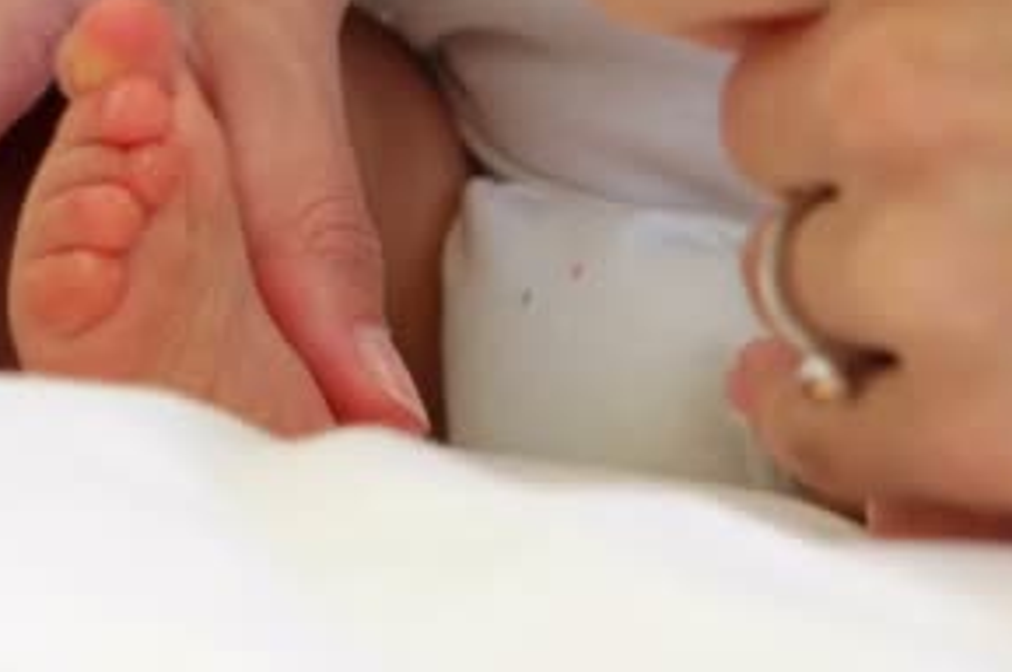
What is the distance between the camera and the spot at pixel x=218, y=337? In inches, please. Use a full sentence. The spot at pixel x=218, y=337 lies at roughly 17 inches from the camera.
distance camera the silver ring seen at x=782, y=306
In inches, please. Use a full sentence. From the lens, the silver ring seen at x=782, y=306 is about 15 inches away.
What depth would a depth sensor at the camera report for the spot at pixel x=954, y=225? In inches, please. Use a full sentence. The distance between the lens and the spot at pixel x=954, y=225 is 14 inches.
